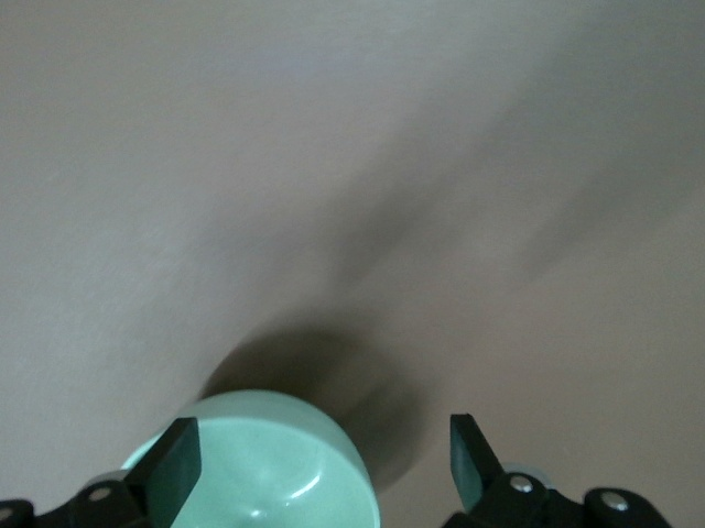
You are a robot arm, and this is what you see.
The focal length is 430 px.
Query: Which lies at the greater depth: pixel (x=161, y=100) or pixel (x=136, y=443)? Tell me briefly.
Result: It would be pixel (x=136, y=443).
Query: Can you tell me whether pixel (x=83, y=182) or pixel (x=488, y=376) is closer to the camera? Tell me briefly.
Result: Pixel (x=83, y=182) is closest.
Query: Estimate the real-world distance between pixel (x=62, y=317) and pixel (x=136, y=443). Give it in mm. Tell me briefly.
Result: I'd say 88 mm.
Query: What's the spatial distance between pixel (x=488, y=376) and pixel (x=161, y=100)? Give it in mm. Tell me briefly.
Result: Approximately 226 mm.
Query: What is the distance between the camera and pixel (x=62, y=317)? Give it in mm. Tell me briefly.
Result: 231 mm from the camera.
